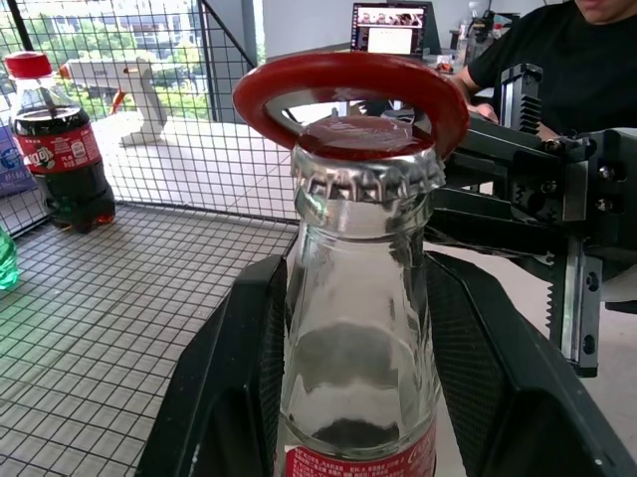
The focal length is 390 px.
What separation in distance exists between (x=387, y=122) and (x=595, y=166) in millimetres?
74

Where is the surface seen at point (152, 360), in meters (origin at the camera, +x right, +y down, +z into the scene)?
(-0.103, 0.075, 0.243)

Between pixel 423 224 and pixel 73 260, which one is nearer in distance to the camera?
pixel 423 224

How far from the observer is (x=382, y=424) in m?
0.094

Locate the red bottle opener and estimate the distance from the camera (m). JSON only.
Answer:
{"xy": [349, 88], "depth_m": 0.059}

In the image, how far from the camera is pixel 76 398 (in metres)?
0.221

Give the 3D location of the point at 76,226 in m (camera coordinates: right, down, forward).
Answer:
(-0.220, -0.013, 0.354)

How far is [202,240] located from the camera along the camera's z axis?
353 millimetres

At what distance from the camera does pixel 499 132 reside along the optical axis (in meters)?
0.117

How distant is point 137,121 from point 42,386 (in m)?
0.429

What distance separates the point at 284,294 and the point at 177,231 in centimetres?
29.3

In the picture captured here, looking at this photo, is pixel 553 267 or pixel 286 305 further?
pixel 553 267

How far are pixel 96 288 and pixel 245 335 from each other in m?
0.279

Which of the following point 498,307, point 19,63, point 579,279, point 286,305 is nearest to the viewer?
point 498,307

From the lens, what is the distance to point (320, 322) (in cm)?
9.6

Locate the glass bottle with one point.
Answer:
(358, 329)

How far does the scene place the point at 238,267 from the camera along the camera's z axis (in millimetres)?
319

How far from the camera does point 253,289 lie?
84mm

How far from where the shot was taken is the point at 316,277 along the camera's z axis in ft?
0.303
